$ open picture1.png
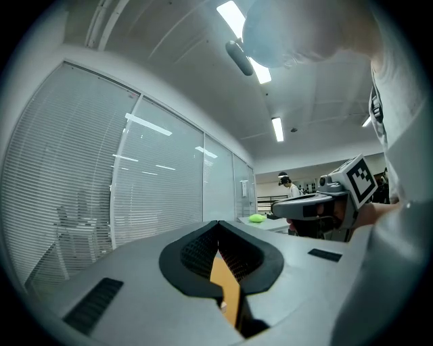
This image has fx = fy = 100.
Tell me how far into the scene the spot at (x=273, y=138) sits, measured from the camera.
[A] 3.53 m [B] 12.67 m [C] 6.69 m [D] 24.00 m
A
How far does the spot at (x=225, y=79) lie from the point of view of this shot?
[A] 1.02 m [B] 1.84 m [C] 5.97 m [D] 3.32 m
B
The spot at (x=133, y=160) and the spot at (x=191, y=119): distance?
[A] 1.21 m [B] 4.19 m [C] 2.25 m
A
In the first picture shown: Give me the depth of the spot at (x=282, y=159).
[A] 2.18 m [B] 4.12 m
B
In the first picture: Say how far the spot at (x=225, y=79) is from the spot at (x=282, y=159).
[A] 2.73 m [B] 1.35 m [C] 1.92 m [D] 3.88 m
D
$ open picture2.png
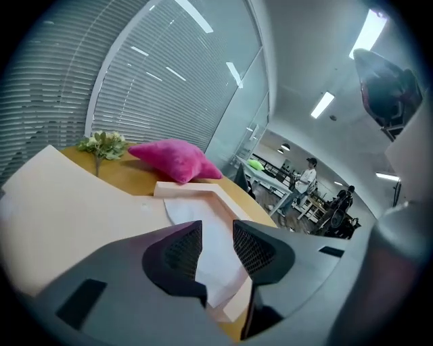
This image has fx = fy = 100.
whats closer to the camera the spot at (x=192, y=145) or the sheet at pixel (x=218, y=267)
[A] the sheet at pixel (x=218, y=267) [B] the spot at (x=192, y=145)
A
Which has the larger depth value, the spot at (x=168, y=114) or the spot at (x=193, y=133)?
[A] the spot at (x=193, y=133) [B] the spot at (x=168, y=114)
A
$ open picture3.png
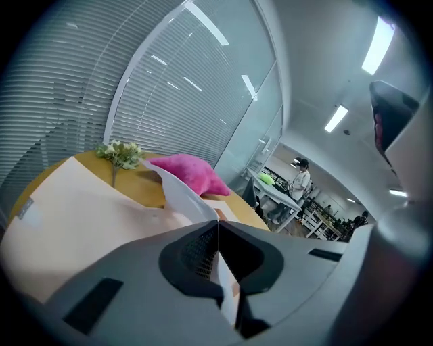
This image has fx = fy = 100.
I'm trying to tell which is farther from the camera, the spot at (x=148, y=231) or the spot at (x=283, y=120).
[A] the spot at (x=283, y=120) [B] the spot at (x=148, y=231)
A
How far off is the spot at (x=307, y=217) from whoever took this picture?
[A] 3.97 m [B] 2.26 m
A
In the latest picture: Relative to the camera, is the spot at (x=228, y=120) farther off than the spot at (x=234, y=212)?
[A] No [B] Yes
B
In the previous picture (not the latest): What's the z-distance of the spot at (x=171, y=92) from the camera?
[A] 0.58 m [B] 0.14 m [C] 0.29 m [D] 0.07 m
A
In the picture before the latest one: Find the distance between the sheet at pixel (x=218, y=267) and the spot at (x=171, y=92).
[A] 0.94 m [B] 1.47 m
A
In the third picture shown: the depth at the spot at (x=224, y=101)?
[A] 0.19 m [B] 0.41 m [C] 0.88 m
C
